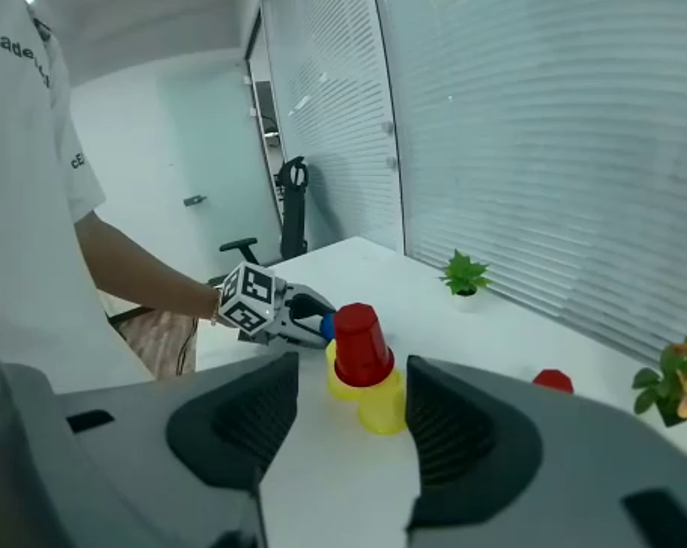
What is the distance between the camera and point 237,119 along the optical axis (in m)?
1.843

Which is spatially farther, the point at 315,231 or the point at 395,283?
the point at 315,231

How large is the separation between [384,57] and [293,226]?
0.819m

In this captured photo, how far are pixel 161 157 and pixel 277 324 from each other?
241.3 centimetres

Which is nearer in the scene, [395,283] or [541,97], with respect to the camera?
[541,97]

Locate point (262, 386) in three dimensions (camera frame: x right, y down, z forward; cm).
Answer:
(-2.8, 4.0, 7.5)

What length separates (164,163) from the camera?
172.0 centimetres

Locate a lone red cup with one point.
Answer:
(553,381)

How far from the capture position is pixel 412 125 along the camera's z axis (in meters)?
0.478

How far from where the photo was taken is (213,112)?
5.655 ft

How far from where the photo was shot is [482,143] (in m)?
0.355

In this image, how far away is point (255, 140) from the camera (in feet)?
6.547

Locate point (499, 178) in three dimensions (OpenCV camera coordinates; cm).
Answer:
(29.6, -17.7, 35.8)

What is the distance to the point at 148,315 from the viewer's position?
2.143 meters

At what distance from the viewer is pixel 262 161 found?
6.916 feet

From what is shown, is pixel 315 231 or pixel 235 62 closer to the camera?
pixel 315 231

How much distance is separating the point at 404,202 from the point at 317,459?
1.961 ft

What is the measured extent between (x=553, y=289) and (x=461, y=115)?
1.266ft
